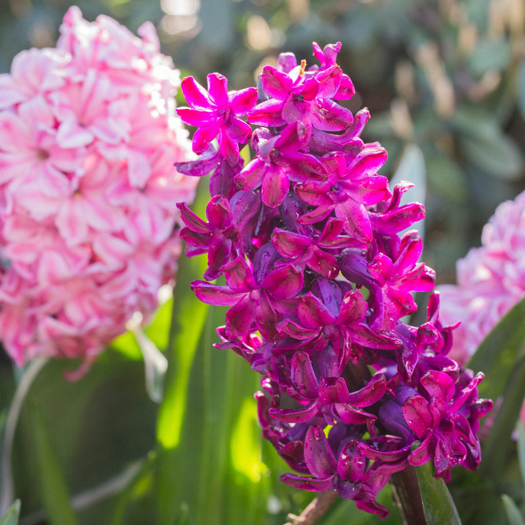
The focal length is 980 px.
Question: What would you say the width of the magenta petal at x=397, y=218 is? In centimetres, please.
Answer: 0.7cm

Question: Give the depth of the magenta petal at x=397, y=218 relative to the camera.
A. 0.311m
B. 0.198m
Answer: A. 0.311m

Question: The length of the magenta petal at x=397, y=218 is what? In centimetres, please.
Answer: 1.7cm

